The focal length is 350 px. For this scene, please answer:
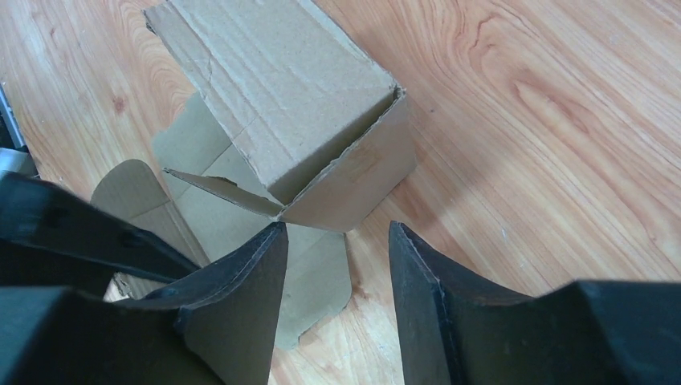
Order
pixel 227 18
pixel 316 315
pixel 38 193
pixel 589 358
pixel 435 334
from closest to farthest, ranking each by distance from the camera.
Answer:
pixel 589 358 → pixel 435 334 → pixel 38 193 → pixel 227 18 → pixel 316 315

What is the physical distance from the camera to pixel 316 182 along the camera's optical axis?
0.123 metres

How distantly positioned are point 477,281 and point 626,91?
0.565ft

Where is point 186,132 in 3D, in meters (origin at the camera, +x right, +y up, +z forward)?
(-0.121, 0.046, 0.276)

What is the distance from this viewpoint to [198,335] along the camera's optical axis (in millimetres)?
59

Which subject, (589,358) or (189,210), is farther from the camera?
(189,210)

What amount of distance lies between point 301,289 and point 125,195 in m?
0.157

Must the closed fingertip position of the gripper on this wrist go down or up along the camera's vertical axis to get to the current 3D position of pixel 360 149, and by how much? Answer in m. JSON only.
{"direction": "up", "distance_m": 0.033}

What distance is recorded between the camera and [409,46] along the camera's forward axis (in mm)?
222

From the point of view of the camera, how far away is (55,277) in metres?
0.136

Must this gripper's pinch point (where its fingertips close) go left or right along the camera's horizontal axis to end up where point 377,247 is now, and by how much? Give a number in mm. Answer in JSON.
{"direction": "right", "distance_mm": 32}

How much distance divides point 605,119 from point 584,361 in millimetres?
197

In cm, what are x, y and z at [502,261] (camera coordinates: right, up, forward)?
(9.3, -4.0, 19.3)

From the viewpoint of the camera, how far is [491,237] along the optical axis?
0.196m

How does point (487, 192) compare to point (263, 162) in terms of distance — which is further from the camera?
point (487, 192)

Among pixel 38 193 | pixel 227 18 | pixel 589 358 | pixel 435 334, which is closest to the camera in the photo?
pixel 589 358

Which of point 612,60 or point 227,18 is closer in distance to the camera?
point 227,18

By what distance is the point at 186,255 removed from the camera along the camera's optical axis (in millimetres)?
263

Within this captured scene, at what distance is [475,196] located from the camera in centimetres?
20.1

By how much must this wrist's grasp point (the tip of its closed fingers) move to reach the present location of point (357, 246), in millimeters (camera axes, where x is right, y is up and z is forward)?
(19, -18, 72)

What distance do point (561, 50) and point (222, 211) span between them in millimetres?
241

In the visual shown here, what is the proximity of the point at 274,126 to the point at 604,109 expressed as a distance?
0.178 m

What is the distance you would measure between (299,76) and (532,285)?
164 millimetres

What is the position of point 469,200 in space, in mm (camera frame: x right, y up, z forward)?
(78, -6, 202)

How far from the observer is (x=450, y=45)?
8.41 inches

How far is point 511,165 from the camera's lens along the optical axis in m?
0.196

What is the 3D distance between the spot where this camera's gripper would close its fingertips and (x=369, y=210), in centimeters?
6.5
